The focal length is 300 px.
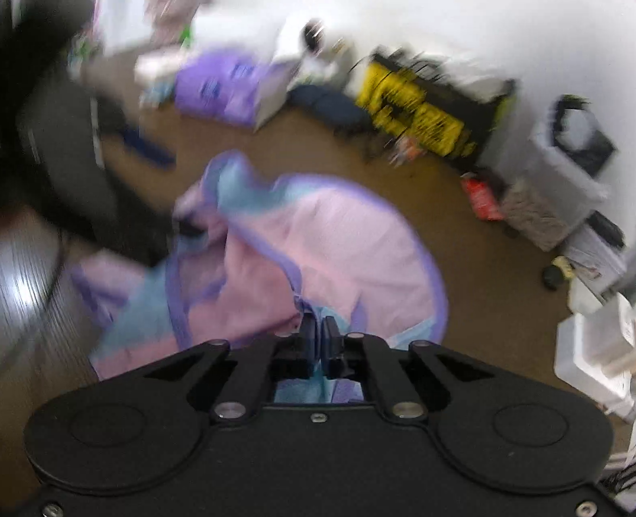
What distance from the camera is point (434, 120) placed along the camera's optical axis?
32.7 centimetres

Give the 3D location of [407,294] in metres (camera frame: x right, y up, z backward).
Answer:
(0.070, -0.028, -0.230)

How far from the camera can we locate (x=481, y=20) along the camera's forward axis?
0.26 metres

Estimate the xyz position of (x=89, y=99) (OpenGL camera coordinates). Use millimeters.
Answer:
(-139, 95, -126)

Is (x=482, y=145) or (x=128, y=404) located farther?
(x=482, y=145)

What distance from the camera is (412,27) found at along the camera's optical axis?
0.32 m

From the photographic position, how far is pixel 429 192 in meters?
0.32

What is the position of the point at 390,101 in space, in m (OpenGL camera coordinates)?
(0.095, 0.203, -0.351)

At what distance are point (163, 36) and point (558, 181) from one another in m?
0.80

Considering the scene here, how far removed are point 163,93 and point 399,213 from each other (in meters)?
0.36

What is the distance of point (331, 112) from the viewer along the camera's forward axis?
0.35m

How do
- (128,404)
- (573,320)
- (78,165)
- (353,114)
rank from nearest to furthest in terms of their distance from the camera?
1. (128,404)
2. (78,165)
3. (573,320)
4. (353,114)

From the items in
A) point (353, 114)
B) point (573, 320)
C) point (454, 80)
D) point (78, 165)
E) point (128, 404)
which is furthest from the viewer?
point (353, 114)

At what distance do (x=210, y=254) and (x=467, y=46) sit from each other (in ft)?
1.31

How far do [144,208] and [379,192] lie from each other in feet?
0.74

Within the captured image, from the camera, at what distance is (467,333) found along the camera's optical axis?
0.728 feet

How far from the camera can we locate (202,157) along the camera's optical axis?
0.931 feet

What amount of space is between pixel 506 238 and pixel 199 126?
0.38m

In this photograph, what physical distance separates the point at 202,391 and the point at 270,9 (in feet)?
2.07

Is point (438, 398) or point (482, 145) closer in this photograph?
point (438, 398)

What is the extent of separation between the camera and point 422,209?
0.30 m

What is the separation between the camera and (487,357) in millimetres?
212

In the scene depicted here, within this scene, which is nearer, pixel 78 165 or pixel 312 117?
pixel 78 165
